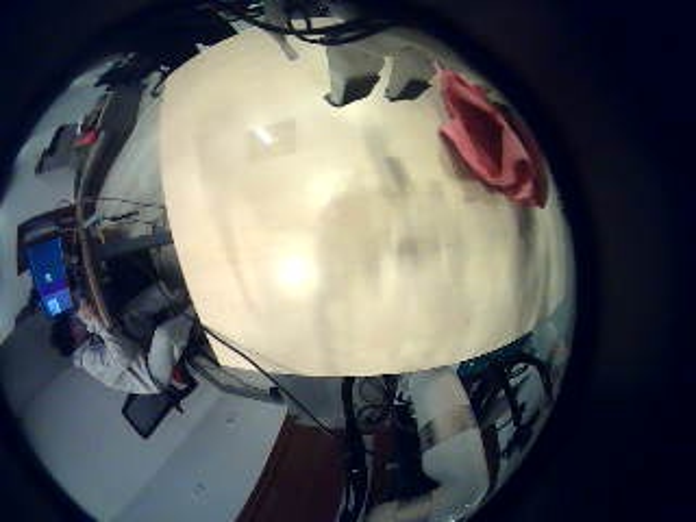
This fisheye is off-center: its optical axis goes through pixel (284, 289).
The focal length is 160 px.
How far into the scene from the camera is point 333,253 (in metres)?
0.179

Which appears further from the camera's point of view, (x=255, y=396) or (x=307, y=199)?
(x=255, y=396)

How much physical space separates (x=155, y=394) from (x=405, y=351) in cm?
132.0

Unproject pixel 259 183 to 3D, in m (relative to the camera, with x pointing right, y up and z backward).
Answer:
(-0.030, 0.129, -0.175)

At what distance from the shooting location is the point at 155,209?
119.5 cm

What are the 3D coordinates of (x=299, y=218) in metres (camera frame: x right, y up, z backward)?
(0.017, 0.082, -0.177)

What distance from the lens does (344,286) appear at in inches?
7.39

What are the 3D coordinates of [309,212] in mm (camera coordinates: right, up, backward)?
(29, 87, -171)

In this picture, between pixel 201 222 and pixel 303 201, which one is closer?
pixel 303 201

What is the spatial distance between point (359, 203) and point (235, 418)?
6.102 ft

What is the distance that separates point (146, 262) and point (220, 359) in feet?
5.585

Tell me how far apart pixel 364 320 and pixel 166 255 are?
1661mm

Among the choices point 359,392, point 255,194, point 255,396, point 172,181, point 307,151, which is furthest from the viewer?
point 255,396

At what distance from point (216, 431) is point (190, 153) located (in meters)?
1.876

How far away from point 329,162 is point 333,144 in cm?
2.3

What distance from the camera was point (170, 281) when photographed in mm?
1381

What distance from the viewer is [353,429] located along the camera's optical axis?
0.588ft

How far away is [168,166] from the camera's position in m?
0.203

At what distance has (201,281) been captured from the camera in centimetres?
25.9

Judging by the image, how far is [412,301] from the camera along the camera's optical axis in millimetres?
166

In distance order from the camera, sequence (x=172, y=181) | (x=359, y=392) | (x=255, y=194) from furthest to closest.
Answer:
1. (x=359, y=392)
2. (x=172, y=181)
3. (x=255, y=194)

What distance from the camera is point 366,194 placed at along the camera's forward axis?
14.6cm

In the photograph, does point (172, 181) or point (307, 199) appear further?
point (172, 181)
